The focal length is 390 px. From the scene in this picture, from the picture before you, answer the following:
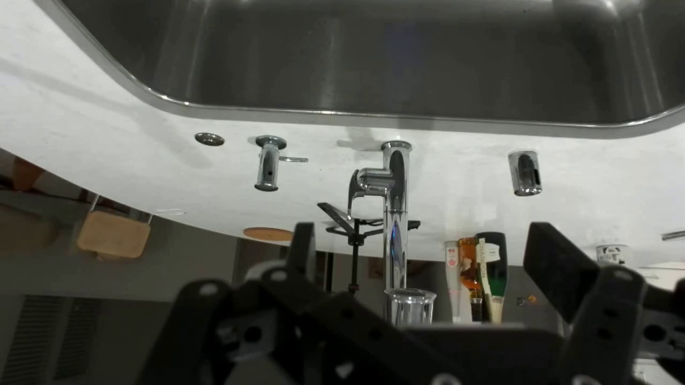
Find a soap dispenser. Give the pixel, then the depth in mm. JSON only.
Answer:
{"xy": [268, 169], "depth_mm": 607}

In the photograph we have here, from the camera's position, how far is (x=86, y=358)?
233.92 inches

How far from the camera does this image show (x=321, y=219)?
3.844 feet

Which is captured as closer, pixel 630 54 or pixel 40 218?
pixel 630 54

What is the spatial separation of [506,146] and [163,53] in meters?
0.520

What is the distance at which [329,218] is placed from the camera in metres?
1.145

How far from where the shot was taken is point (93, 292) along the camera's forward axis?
4.516m

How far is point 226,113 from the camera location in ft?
1.889

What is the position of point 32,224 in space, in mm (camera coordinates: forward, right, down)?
(4019, -3201, 321)

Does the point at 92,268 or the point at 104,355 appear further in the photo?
the point at 104,355

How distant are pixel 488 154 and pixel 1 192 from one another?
16.599 ft

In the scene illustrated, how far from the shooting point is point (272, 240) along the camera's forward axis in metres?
1.475

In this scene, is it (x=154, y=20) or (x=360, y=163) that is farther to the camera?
(x=360, y=163)

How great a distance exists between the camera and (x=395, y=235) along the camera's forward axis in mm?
573

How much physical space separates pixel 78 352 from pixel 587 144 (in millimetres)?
7169

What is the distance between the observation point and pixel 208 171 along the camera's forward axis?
0.804 m

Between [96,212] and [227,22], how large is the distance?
2.480 meters

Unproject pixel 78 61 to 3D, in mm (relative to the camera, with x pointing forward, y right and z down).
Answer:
(450, -306, -151)
